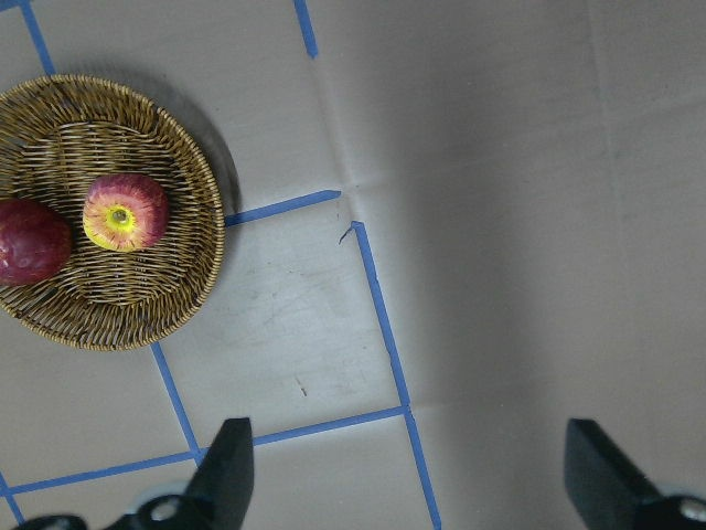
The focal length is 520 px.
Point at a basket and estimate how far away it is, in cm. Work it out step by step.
Location: (72, 129)
Edges: (112, 82), (112, 349)
Span in the image = 349 - 82 = 267 px
Physical span ≈ 24.7 cm
Depth = focal length · physical span / span in the image = 520 · 24.7 / 267 = 48.1 cm
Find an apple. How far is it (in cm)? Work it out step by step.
Location: (126, 209)
Edges: (125, 173), (125, 251)
Span in the image = 251 - 173 = 78 px
Physical span ≈ 6.6 cm
Depth = focal length · physical span / span in the image = 520 · 6.6 / 78 = 44.0 cm
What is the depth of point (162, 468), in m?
0.577
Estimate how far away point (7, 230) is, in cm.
43.4
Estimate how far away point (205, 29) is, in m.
0.454
